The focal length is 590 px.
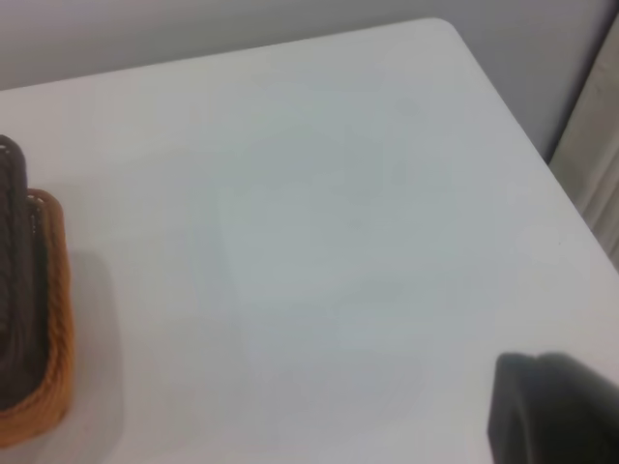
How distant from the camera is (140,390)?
1.187 ft

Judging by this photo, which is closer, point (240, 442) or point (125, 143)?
point (240, 442)

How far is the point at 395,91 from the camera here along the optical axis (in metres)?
0.511

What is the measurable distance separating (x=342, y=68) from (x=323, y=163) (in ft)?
0.386

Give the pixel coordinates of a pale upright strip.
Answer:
[596,165]

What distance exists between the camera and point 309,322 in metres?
0.382

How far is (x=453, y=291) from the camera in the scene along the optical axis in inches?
15.47

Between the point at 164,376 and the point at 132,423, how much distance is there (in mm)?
33

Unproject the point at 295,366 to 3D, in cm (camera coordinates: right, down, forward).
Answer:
(-0.5, 8.1, 36.6)

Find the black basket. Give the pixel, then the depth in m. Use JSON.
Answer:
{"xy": [14, 270], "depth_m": 0.300}

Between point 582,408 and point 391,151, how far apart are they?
383 millimetres

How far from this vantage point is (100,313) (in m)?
0.393

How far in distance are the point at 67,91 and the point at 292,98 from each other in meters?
0.201

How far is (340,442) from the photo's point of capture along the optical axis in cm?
33.8

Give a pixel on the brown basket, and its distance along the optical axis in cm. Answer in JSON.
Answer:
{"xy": [54, 320], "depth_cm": 31.2}

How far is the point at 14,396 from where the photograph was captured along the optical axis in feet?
0.944

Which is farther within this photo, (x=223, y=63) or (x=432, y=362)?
(x=223, y=63)

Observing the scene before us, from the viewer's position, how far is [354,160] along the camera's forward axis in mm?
465

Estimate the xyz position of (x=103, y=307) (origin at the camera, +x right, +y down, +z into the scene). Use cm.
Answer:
(-13.4, 4.7, 39.5)
